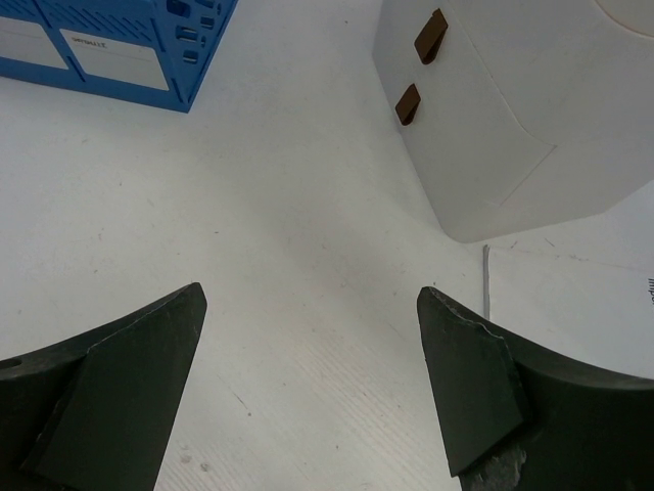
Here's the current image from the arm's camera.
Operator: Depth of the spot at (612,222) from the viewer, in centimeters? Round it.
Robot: 40 centimeters
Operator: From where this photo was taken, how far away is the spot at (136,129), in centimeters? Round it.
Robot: 41 centimeters
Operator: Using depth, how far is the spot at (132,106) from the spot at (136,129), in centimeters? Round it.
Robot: 3 centimeters
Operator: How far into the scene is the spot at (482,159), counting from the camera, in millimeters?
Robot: 297 millimeters
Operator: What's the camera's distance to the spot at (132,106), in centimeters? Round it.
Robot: 42 centimeters
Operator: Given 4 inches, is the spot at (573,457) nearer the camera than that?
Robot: Yes
